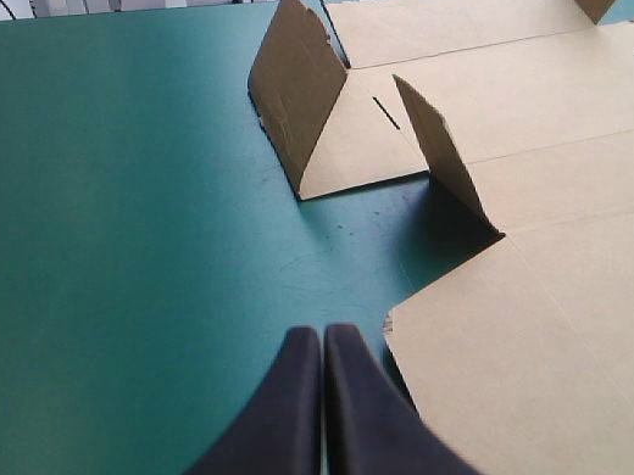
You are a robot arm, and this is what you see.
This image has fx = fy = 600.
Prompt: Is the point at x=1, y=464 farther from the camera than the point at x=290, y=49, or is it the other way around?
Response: The point at x=290, y=49.

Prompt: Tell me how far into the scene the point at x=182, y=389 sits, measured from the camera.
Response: 31.9 centimetres.

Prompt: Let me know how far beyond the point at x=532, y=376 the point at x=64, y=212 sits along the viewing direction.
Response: 11.2 centimetres.

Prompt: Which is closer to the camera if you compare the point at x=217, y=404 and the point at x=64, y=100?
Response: The point at x=217, y=404.

